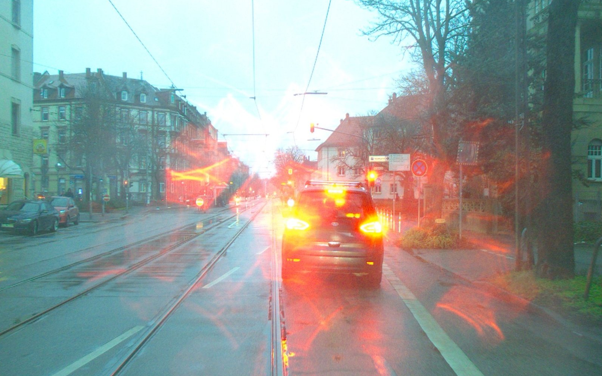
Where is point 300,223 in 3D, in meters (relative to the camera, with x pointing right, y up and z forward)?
(-0.01, -0.59, 10.44)

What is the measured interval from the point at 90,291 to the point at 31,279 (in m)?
2.17

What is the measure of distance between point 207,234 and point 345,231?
4293 cm

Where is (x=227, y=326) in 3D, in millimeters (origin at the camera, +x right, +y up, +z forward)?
(-876, -1566, 7132)

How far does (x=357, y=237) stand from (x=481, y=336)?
11.9 feet

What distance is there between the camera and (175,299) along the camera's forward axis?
29.7ft

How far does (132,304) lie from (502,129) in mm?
20869

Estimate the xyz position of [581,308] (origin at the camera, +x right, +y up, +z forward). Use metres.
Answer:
(3.98, -1.64, 8.50)

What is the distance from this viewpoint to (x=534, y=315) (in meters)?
8.60

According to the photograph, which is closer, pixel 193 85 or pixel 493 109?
pixel 493 109

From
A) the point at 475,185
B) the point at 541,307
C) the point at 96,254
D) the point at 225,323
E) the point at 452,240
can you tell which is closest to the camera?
the point at 225,323

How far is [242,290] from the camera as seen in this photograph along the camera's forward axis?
32.9ft

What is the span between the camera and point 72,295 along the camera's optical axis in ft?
31.6

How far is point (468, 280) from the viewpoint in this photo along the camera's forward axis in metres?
12.2

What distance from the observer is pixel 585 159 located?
26.4 metres

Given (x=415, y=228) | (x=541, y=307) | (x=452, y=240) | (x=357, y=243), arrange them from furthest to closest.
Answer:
(x=415, y=228)
(x=452, y=240)
(x=357, y=243)
(x=541, y=307)

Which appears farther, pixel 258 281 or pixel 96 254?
pixel 96 254

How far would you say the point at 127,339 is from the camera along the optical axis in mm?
6534

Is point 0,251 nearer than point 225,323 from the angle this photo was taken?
No

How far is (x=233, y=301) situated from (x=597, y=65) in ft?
82.8

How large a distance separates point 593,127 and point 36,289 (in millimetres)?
24174

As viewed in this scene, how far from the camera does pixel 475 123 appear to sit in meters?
24.1

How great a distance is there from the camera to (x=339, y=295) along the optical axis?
979cm
